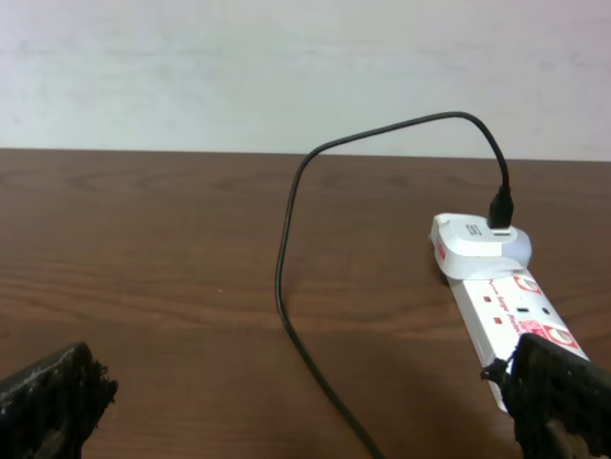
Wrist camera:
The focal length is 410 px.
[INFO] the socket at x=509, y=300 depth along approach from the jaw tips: 18.5 cm
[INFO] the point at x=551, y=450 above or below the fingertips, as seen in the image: Below
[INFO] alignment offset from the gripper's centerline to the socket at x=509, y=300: Right by 15.8 cm / down by 10.5 cm
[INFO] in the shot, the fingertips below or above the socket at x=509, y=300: Below
